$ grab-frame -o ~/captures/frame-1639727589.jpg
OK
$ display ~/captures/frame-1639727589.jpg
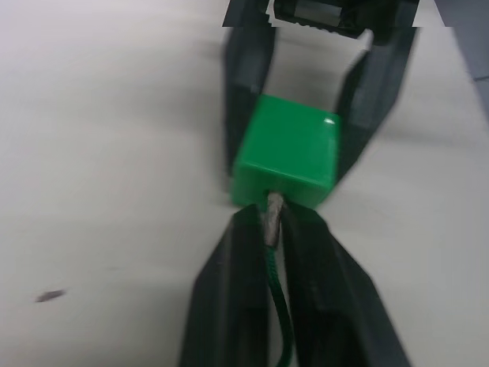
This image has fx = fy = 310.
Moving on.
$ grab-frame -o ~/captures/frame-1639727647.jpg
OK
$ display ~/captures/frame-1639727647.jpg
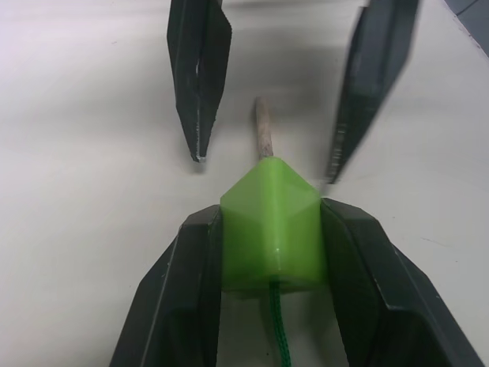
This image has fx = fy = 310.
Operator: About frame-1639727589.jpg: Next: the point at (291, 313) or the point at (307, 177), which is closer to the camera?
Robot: The point at (291, 313)
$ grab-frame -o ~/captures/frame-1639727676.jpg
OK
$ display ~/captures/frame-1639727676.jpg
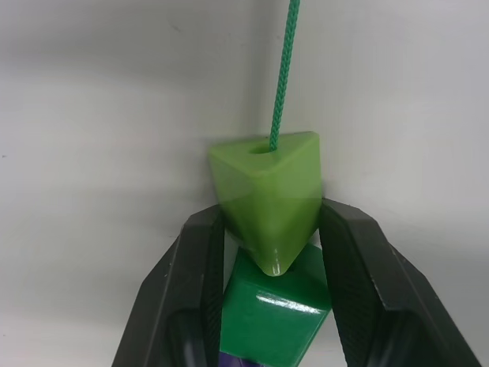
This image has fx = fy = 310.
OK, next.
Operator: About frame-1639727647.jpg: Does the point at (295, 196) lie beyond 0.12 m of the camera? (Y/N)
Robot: N
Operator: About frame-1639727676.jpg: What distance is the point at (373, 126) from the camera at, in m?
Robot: 0.091 m
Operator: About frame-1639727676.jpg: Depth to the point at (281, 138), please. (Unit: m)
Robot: 0.090 m
